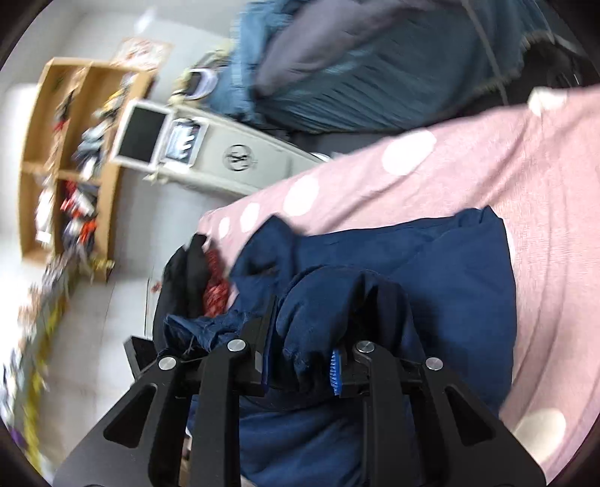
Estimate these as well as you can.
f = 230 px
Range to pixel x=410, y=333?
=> I'd estimate 11.2cm.
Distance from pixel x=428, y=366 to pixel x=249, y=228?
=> Looks like 53.2cm.
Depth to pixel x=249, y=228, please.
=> It's roughly 56.2cm from the lens.
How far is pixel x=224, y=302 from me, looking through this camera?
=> 54.7cm.
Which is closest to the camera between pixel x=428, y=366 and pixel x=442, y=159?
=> The closer one is pixel x=428, y=366.
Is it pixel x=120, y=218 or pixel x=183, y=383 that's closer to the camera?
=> Pixel x=183, y=383, I think.
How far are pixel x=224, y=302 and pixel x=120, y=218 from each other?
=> Around 154.2cm.
